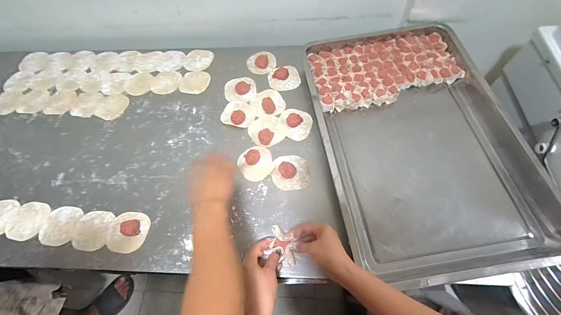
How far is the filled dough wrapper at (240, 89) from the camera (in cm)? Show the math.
Edge pixels: (224, 89), (256, 89)
Physical size ≈ 8.4 cm
Size in the image = 256 - 224 = 32 px
Focal length ≈ 260 px
Depth = focal length · physical size / size in the image = 260 · 8.4 / 32 = 68.2 cm
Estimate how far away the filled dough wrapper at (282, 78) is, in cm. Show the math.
Edge pixels: (267, 78), (300, 78)
Physical size ≈ 8.7 cm
Size in the image = 300 - 267 = 33 px
Depth = focal length · physical size / size in the image = 260 · 8.7 / 33 = 68.5 cm
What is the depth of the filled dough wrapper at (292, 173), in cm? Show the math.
Edge pixels: (270, 175), (310, 175)
Physical size ≈ 8.5 cm
Size in the image = 310 - 270 = 40 px
Depth = focal length · physical size / size in the image = 260 · 8.5 / 40 = 55.2 cm
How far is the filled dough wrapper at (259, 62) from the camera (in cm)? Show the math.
Edge pixels: (246, 63), (276, 63)
Physical size ≈ 8.3 cm
Size in the image = 276 - 246 = 30 px
Depth = focal length · physical size / size in the image = 260 · 8.3 / 30 = 71.9 cm
